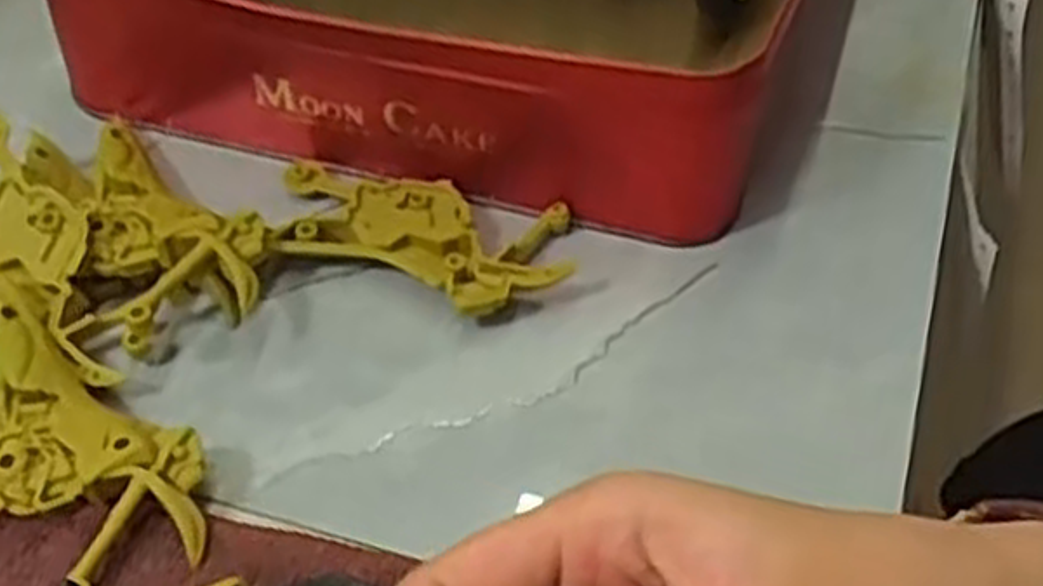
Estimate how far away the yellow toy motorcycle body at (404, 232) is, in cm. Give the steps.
Endpoints: (288, 222), (569, 277)
Actual size ~ 8.9 cm
Apparent size = sqrt((569 - 288)**2 + (277 - 222)**2) = 286 px
Focal length ~ 1320 px
Depth = focal length * actual size / apparent size = 1320 * 8.9 / 286 = 41.1 cm
